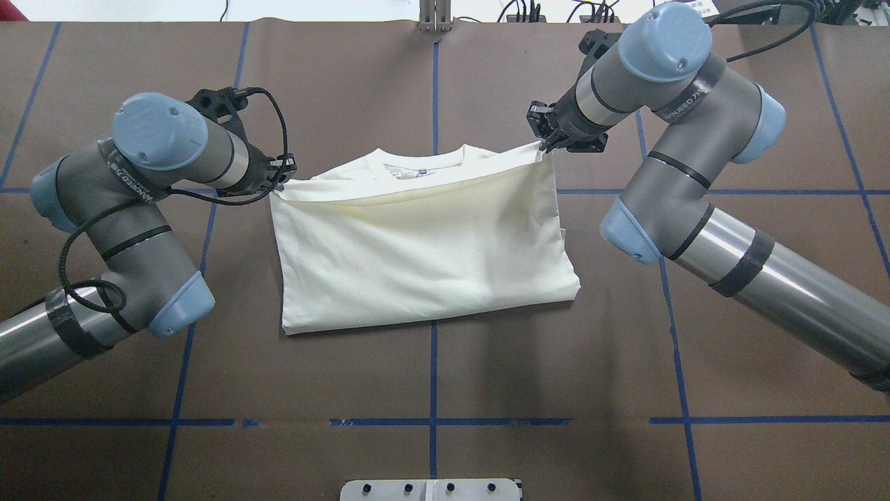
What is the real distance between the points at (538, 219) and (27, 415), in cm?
86.9
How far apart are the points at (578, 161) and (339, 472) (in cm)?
67.9
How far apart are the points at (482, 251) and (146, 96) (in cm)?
53.5
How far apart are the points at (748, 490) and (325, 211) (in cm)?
79.2
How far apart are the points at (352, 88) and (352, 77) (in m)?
0.025
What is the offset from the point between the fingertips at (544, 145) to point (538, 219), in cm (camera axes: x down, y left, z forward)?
11.7, -0.1, 5.7
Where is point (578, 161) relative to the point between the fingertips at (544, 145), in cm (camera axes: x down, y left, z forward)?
0.2, -9.2, 13.4
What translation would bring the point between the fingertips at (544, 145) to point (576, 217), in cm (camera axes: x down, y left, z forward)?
11.1, -7.6, 9.3
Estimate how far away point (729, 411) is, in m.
0.767
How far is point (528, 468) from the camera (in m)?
0.734
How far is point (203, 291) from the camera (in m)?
0.559
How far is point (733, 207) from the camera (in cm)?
89.3
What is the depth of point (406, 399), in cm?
76.8
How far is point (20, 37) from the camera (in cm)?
102.2
